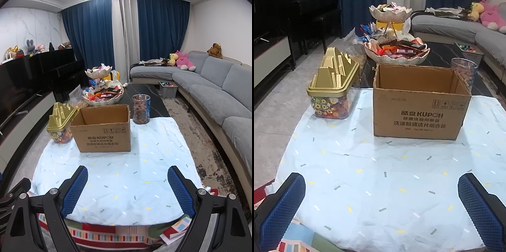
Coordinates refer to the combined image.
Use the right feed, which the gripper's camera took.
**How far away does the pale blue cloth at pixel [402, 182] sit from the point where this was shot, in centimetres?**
40.2 cm

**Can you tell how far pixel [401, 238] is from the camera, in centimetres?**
30.6 cm

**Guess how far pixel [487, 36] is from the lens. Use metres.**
1.551 m

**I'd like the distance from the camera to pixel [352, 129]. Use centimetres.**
52.7 cm

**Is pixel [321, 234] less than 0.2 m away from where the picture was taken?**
no

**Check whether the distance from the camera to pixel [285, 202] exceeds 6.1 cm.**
yes

